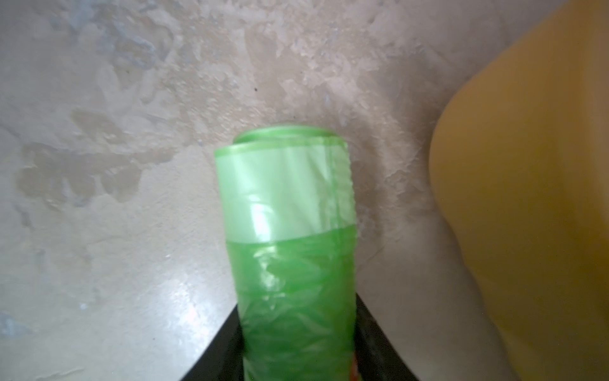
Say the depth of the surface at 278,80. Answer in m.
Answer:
Approximately 0.110m.
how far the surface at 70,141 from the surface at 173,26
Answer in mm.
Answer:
About 75mm apart.
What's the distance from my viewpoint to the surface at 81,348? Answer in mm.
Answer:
Depth: 104mm.
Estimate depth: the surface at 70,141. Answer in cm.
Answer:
10.7cm or so.
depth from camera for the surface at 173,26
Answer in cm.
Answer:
I'd estimate 11.0cm.
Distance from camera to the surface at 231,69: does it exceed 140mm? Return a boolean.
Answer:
False
